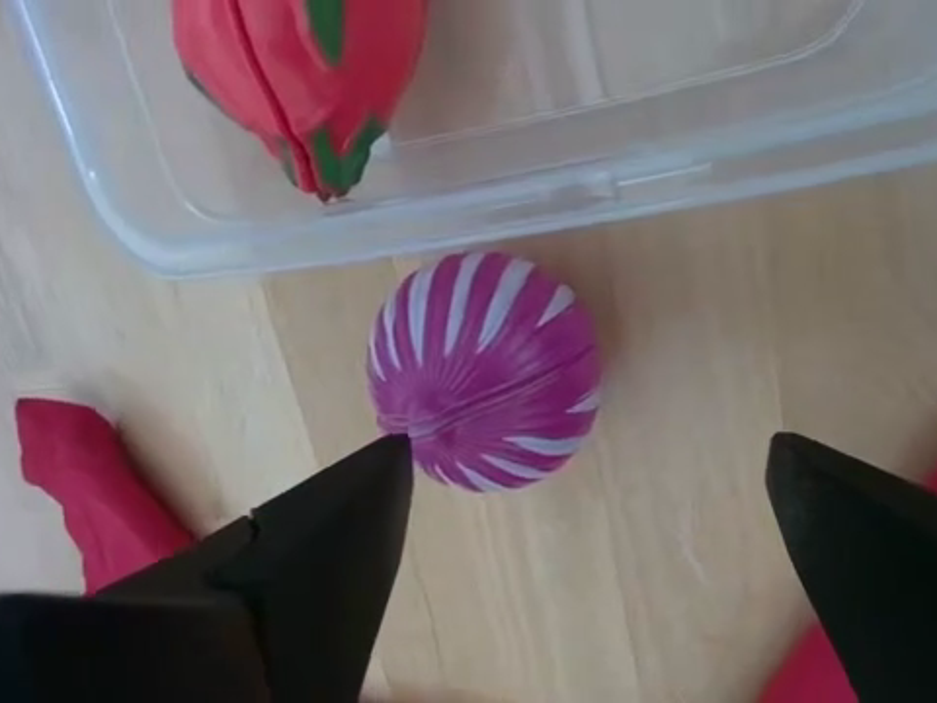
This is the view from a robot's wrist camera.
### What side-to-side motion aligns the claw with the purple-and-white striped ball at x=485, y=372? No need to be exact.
Left 2 cm.

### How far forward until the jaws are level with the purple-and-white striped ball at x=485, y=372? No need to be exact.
2 cm.

